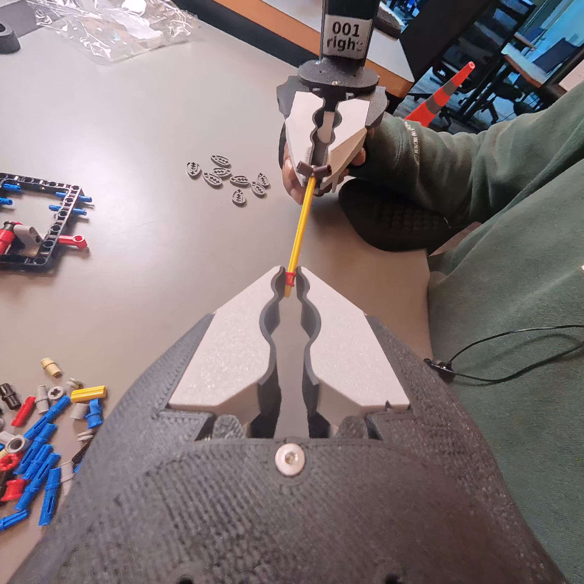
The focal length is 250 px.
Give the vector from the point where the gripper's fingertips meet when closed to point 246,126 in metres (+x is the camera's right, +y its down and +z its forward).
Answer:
(-0.067, -0.230, 0.208)

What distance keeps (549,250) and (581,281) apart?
0.040 m

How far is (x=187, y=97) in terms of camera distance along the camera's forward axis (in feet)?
1.135

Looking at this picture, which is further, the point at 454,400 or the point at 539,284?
the point at 539,284

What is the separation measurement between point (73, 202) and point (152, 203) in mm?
60

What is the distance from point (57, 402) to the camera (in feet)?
0.493

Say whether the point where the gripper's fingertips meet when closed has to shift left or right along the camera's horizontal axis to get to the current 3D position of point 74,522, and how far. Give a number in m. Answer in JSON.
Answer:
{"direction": "left", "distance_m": 0.040}

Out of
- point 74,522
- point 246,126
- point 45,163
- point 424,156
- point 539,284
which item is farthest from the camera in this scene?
point 246,126

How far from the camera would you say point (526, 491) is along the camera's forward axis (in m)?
0.171

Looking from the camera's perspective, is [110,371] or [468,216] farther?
[468,216]

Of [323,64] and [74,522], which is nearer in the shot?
[74,522]

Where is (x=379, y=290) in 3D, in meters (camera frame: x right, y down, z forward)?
(0.103, -0.002, 0.288)

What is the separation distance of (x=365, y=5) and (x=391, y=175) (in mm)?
168

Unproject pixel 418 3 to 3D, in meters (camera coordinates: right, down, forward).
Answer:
(1.998, -4.543, 3.854)

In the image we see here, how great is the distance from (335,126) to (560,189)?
8.41 inches

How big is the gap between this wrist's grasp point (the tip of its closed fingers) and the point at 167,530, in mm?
126

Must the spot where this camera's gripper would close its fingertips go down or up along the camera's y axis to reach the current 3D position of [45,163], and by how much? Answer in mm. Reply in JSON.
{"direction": "up", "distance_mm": 104}

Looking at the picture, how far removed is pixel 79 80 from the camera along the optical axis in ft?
0.951

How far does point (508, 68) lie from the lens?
2619 mm

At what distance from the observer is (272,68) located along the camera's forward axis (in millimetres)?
482

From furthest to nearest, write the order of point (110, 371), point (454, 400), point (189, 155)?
point (189, 155) → point (110, 371) → point (454, 400)

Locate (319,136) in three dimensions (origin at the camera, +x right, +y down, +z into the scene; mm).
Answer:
(26, -148, 234)

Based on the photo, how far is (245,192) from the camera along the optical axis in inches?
11.52

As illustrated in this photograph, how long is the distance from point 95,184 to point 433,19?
1.274 metres

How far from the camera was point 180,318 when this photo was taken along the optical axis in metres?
0.199

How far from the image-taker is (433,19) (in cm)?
87.2

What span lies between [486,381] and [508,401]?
0.018 meters
